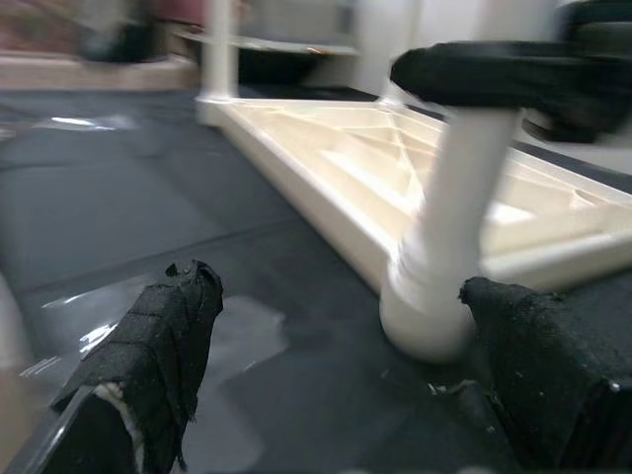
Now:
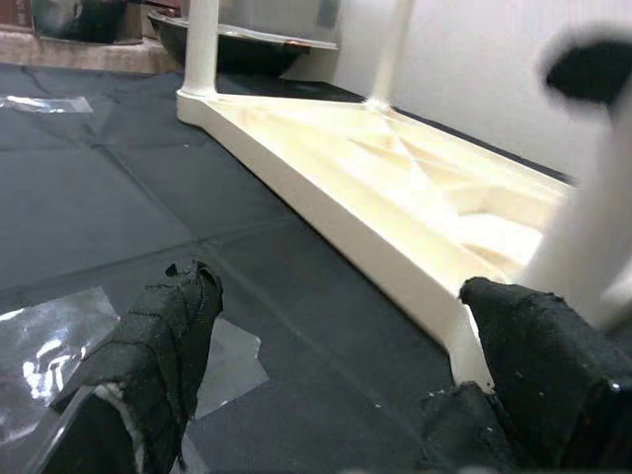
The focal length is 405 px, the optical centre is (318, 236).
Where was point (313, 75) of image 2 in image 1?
[334, 80]
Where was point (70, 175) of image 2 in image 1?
[111, 182]
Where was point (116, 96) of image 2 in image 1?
[148, 110]
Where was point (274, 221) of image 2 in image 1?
[294, 217]
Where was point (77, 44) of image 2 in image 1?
[113, 66]
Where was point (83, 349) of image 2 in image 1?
hidden
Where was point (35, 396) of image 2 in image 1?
hidden
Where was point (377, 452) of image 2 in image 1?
[385, 411]
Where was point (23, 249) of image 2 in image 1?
[75, 246]
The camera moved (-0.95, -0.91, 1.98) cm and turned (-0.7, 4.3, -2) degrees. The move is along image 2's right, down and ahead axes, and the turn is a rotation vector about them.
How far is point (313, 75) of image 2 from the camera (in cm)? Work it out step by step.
Match in image 1: (334, 80)
Lens distortion: small
With the camera's turn undone = (334, 80) rotated by (0.7, -4.3, 2) degrees = (309, 75)
Disparity in x = 309 - 313 = -4 px, too small to triangulate
Depth ≈ 79.6 cm
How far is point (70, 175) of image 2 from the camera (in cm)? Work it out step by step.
Match in image 1: (111, 182)
Lens distortion: small
With the camera's turn undone = (111, 182) rotated by (0.7, -4.3, 2) degrees = (73, 166)
Disparity in y = 166 - 175 = -9 px, too small to triangulate
Depth ≈ 28.4 cm
